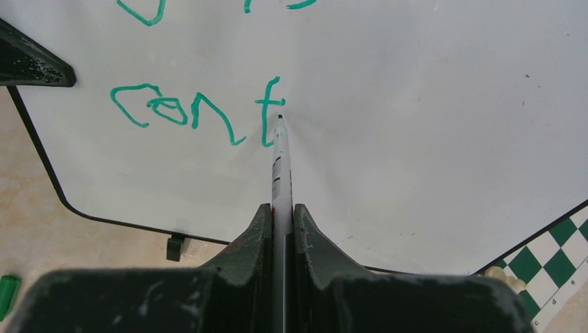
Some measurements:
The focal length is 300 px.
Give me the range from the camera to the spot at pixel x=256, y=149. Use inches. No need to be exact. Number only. 8
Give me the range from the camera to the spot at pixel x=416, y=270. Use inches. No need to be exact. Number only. 13
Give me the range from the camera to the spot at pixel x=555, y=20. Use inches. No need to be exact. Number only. 6
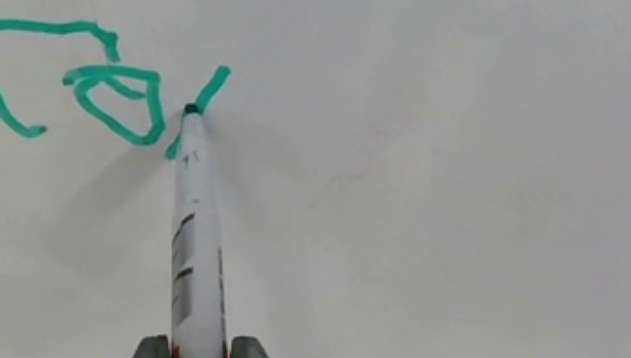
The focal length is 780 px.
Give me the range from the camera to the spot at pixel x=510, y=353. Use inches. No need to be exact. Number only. 9
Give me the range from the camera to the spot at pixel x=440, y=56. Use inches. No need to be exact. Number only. 7
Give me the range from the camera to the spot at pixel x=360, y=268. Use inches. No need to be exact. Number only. 8
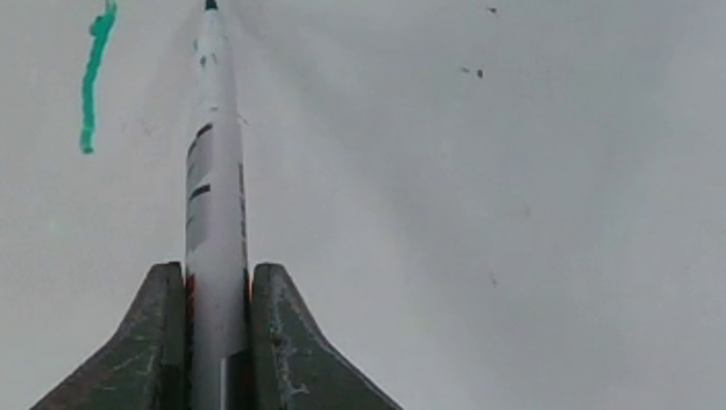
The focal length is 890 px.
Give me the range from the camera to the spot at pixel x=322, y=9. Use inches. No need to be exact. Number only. 7
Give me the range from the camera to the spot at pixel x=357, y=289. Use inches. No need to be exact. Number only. 9
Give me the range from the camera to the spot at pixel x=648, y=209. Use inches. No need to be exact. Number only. 9
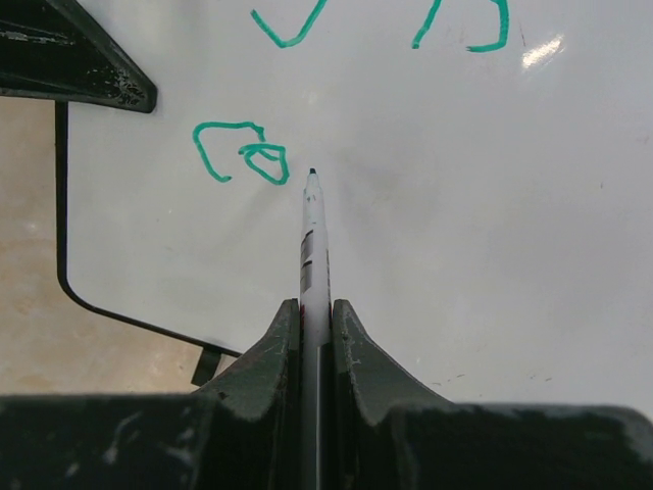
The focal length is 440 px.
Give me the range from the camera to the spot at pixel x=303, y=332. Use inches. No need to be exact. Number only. 4
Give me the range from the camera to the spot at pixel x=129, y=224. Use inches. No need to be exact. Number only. 9
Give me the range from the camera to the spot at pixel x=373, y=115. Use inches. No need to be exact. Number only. 7
